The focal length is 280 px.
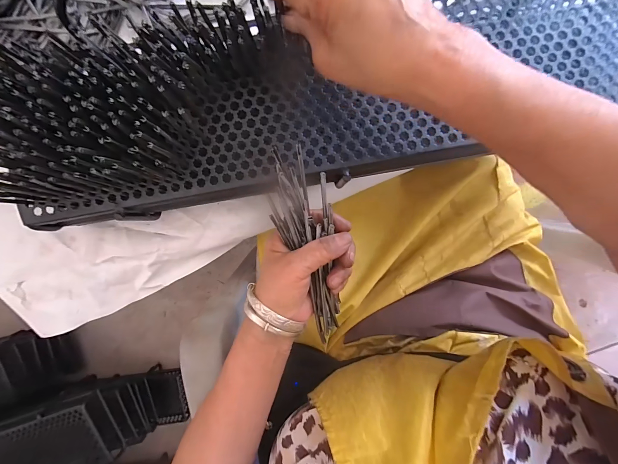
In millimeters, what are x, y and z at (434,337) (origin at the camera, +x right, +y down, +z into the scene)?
(128, 108, 291)

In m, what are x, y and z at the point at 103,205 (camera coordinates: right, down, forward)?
(-0.189, -0.024, 0.261)

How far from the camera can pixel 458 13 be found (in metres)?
0.24

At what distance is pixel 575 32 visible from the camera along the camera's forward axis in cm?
24.0

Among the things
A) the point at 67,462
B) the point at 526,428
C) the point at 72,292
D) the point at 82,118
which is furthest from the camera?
the point at 67,462

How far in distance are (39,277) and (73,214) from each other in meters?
0.15

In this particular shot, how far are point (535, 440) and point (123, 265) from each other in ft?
1.39

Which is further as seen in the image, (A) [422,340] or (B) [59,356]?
(B) [59,356]

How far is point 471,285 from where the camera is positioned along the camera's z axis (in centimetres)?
33.1

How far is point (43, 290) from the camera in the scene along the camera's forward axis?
34.5 centimetres

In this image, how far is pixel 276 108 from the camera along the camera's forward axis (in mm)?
254

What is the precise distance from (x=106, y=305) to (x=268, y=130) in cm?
30.5

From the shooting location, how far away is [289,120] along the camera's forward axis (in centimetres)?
25.5

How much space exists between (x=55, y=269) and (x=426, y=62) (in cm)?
42.9

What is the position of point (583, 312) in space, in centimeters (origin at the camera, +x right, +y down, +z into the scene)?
(53.9, 15.8, 55.7)

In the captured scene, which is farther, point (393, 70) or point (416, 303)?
point (416, 303)

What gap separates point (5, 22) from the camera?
11.62 inches

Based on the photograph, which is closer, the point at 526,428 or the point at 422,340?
the point at 526,428

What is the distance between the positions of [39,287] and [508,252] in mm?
583

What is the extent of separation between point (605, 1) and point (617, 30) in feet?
0.09

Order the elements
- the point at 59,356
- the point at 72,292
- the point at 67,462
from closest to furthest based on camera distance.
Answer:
1. the point at 72,292
2. the point at 67,462
3. the point at 59,356

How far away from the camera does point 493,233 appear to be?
1.154ft

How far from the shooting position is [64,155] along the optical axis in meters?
0.21
